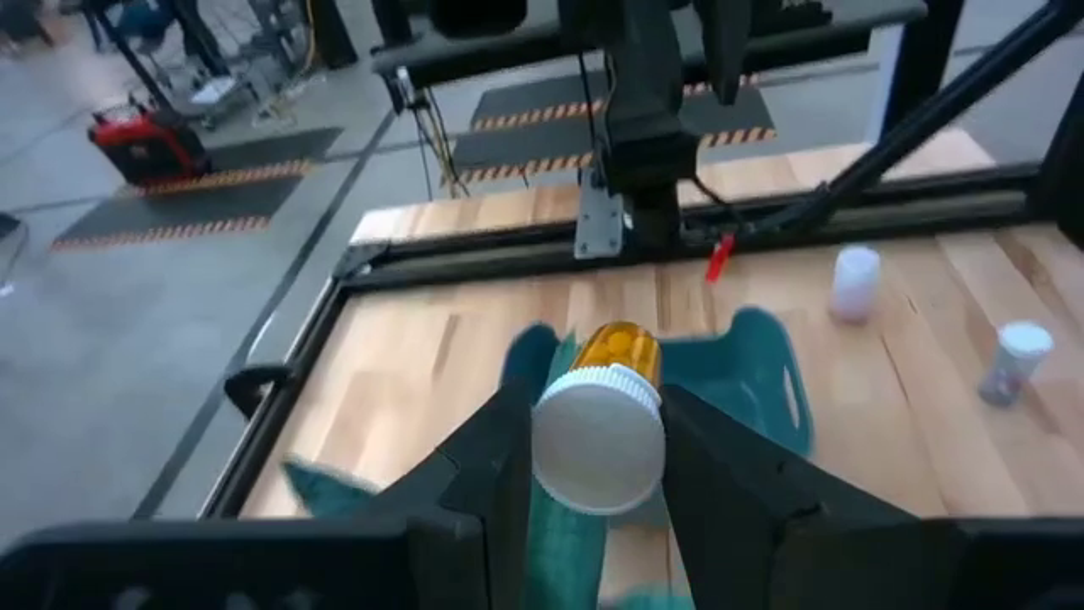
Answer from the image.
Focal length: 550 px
Query: When the small bottle at (x=856, y=280) is pulled away from the white cap at (x=597, y=422), which side of the small bottle at (x=856, y=280) goes first, right or left?
Result: right
Query: Discarding the one that sits higher in the picture, which of the white cap at (x=597, y=422) or the small bottle at (x=856, y=280) is kept?
Result: the white cap
Query: If this photo were mirrored horizontally, which would appear on the left, the small bottle at (x=856, y=280) or the white cap at (x=597, y=422)?
Result: the small bottle
